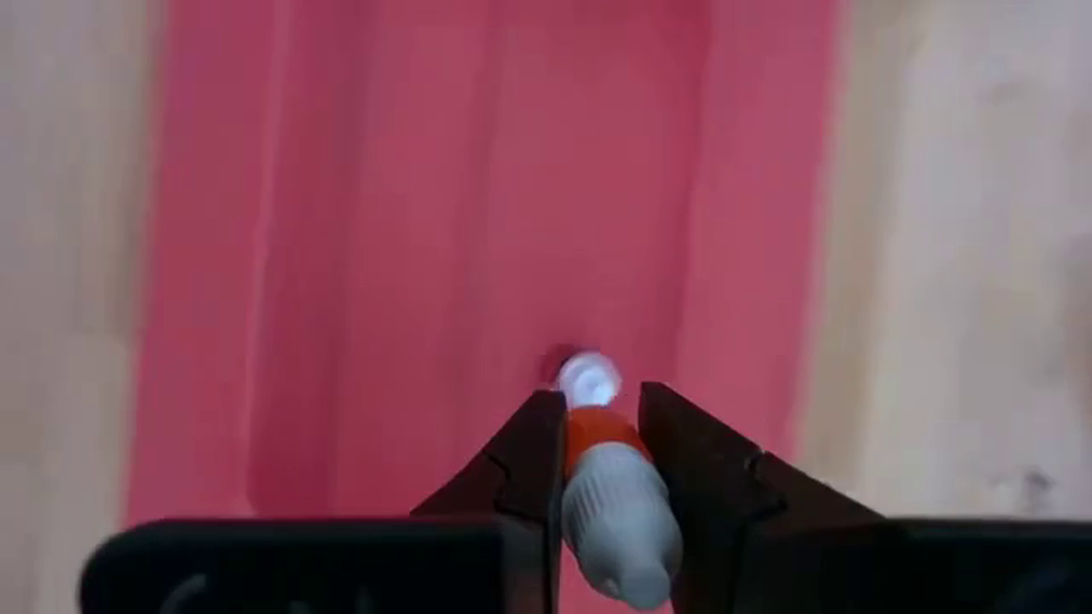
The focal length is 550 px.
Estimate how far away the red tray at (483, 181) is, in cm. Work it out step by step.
True size ≈ 24.5 cm
Opposite edges: (149, 260), (809, 260)
Apparent size = 809 - 149 = 660 px
Distance = focal length · true size / apparent size = 550 · 24.5 / 660 = 20.4 cm
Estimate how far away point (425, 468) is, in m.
0.203
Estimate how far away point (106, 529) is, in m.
0.182
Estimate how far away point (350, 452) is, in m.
0.196
